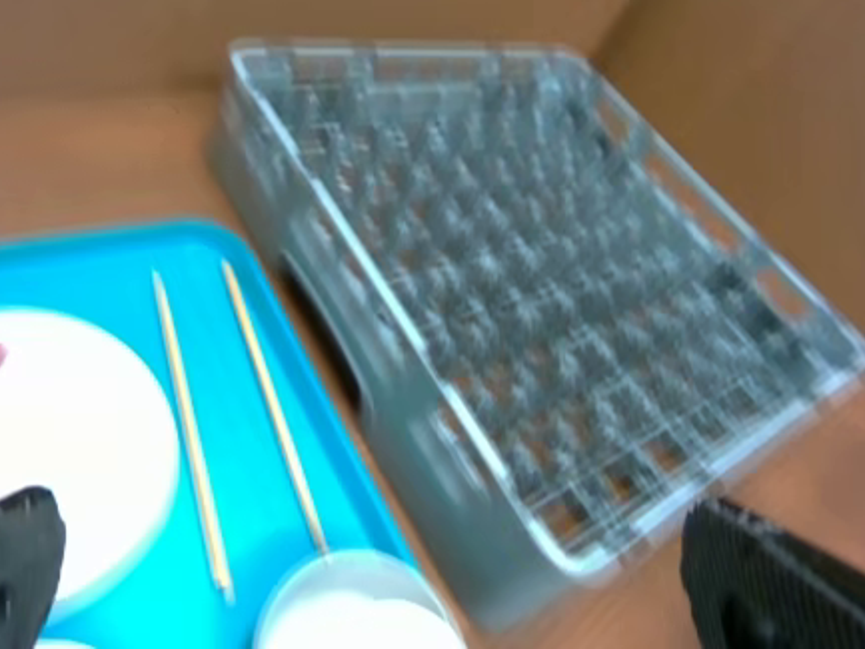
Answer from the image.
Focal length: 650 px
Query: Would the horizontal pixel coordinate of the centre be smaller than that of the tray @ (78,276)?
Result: No.
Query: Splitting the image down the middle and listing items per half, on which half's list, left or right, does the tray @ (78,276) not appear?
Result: Right.
